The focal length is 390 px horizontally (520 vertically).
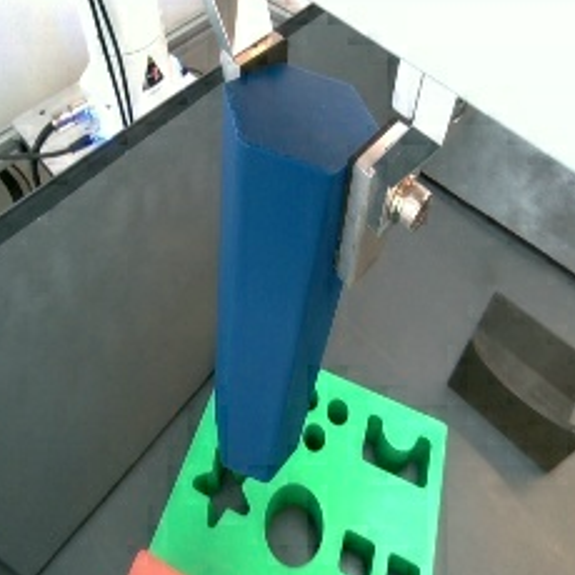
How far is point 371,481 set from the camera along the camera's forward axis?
363 millimetres

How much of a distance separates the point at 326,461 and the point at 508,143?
448 mm

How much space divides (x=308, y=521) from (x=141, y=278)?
255mm

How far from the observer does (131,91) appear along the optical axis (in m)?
0.559

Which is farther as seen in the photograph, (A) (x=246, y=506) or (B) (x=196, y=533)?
(A) (x=246, y=506)

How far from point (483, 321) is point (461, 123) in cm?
24.7

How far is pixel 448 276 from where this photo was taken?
21.34 inches

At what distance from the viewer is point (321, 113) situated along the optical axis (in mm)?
123

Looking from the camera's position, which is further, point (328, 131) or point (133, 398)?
point (133, 398)

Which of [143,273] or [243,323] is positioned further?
[143,273]

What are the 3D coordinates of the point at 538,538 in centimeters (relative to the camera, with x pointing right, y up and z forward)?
(24.8, -18.6, 38.8)

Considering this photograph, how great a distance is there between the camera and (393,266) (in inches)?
21.62

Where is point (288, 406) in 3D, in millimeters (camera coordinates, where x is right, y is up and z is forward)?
(0, -39, 173)

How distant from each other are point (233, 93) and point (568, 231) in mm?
574

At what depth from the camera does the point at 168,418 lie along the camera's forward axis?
0.434 meters

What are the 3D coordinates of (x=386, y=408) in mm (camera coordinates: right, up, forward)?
(99, -92, 396)

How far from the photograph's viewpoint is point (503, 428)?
43.2 cm

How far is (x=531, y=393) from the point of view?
1.483 ft

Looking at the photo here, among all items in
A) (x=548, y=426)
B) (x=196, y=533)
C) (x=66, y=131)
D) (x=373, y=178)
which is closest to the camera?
(x=373, y=178)

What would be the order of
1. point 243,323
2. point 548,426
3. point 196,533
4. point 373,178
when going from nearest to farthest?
point 373,178 < point 243,323 < point 196,533 < point 548,426

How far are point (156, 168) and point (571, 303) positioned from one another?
0.540m

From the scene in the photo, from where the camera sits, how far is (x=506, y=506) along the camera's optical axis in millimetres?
402

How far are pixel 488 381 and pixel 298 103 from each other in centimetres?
37.7
